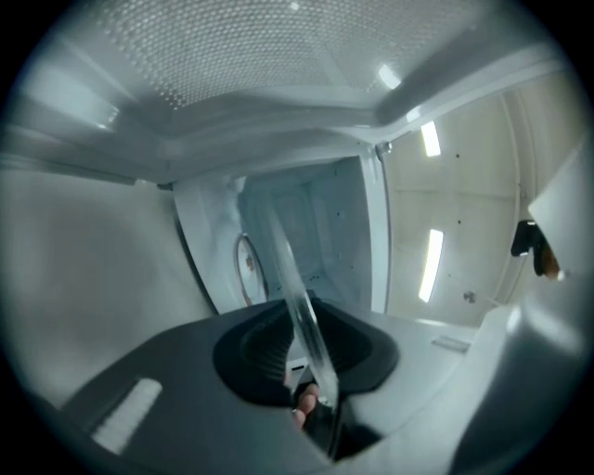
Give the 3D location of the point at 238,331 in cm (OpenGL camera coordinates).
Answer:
(-3.1, -5.2, -6.1)

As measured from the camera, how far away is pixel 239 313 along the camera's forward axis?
3.12 inches

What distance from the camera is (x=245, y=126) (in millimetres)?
75

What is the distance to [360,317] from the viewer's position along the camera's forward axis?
7.2 centimetres

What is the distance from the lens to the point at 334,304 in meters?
0.092

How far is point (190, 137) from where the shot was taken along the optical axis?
67mm

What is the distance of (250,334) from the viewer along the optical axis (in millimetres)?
61

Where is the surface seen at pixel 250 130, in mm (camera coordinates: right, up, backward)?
(-32, 70, -80)

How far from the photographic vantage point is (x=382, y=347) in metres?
0.046

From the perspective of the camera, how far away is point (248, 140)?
0.090m

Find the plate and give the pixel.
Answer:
(298, 298)
